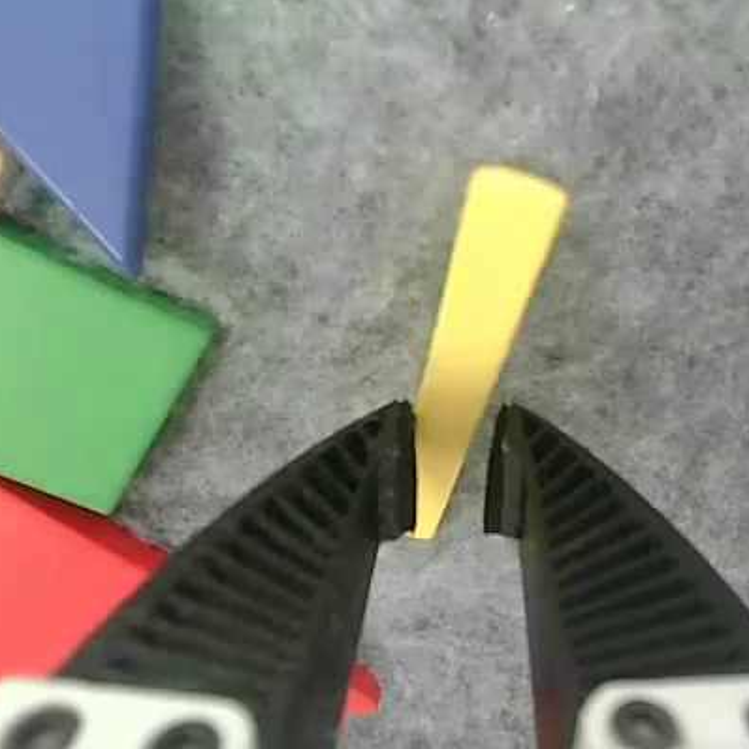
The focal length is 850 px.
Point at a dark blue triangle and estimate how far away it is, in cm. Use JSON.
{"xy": [27, 10], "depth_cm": 12.6}
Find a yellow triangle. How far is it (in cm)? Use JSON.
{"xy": [482, 335], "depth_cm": 14.6}
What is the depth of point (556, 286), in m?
0.163
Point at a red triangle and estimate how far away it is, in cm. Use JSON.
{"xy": [27, 569], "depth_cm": 14.7}
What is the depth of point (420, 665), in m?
0.175
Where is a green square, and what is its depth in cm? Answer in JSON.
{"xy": [51, 367], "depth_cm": 13.9}
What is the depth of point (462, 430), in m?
0.153
